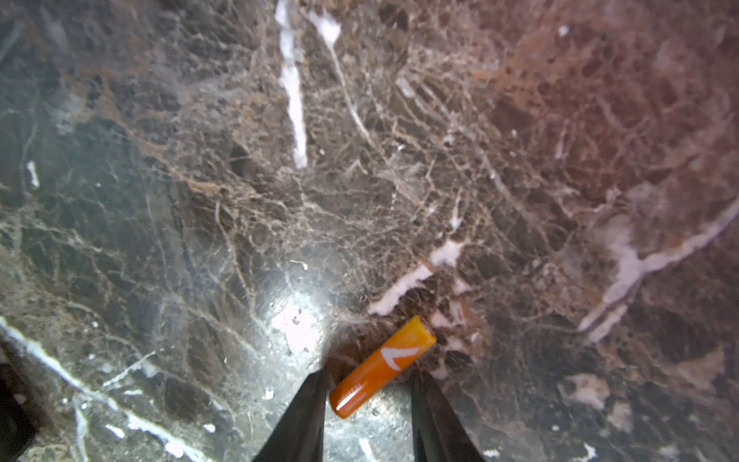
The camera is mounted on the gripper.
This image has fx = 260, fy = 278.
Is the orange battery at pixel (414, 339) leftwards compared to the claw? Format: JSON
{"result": false}
